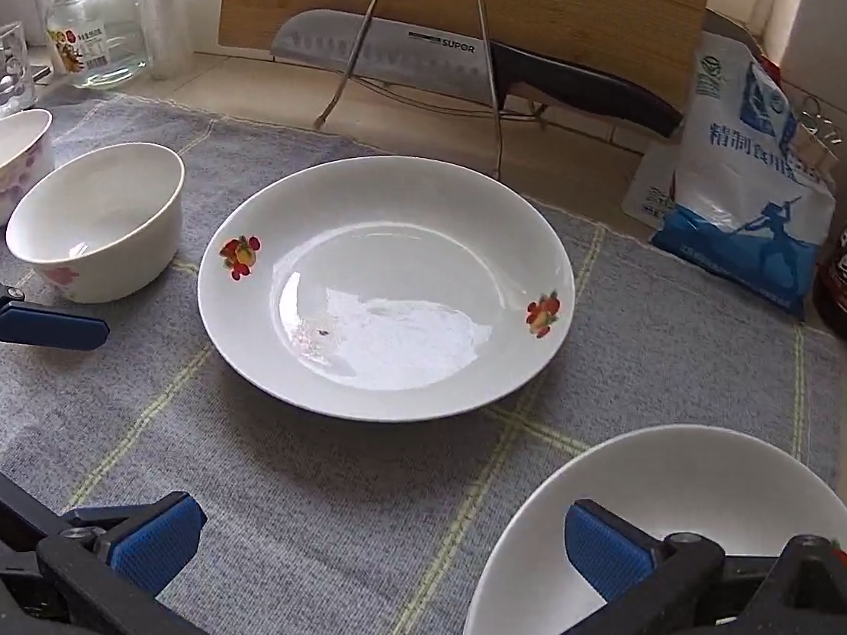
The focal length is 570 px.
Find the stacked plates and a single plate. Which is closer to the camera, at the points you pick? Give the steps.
Stacked plates: pixel (694, 503), depth ~ 21.0 cm
Single plate: pixel (389, 285), depth ~ 29.6 cm
Compare the depths: 21.0 < 29.6
Closer: stacked plates
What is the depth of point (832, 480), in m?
0.225
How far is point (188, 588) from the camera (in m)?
0.205
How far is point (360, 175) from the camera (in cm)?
32.1
